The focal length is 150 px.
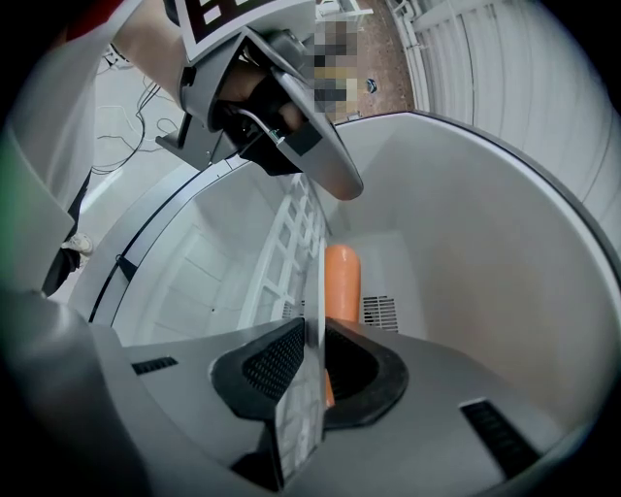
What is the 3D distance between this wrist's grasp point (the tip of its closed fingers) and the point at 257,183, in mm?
203

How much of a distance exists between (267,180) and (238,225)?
13.0cm

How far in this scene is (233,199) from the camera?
0.801 ft

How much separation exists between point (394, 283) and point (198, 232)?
39.6 cm

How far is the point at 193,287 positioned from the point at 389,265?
38.3 centimetres

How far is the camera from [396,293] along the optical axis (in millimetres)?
201

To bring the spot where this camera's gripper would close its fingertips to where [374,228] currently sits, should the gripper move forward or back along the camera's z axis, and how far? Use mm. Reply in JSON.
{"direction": "forward", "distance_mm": 148}

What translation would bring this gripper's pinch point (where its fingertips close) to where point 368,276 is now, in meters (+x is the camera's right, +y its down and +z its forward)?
(0.103, -0.003, 0.126)

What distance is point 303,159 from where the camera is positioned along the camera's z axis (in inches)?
3.56

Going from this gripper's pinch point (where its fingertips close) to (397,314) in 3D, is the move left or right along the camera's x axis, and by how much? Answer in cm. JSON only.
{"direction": "right", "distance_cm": 13.4}

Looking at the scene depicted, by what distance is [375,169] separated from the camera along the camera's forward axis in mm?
182

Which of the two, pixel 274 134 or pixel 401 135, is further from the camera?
pixel 401 135

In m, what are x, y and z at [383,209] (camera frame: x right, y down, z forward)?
(0.120, -0.061, 0.224)

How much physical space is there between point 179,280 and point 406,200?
17.08 inches

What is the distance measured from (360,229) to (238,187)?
8.98 inches

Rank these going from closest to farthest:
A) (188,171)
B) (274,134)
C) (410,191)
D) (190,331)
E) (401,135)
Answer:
(274,134)
(401,135)
(410,191)
(190,331)
(188,171)

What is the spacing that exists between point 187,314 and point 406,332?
39.0 cm

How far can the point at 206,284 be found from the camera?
282 mm

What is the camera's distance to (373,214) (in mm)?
235

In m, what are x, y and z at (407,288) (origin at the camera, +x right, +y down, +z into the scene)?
(0.148, 0.065, 0.197)

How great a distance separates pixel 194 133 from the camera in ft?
0.26

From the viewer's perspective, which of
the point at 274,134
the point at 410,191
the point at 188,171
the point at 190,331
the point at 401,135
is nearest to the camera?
the point at 274,134

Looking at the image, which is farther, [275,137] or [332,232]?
[332,232]

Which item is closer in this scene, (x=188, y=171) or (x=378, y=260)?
(x=378, y=260)

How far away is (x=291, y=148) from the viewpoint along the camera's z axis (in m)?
0.08

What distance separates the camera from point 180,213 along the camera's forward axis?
0.787 feet

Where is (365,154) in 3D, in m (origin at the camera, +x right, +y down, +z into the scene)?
(0.072, -0.121, 0.169)
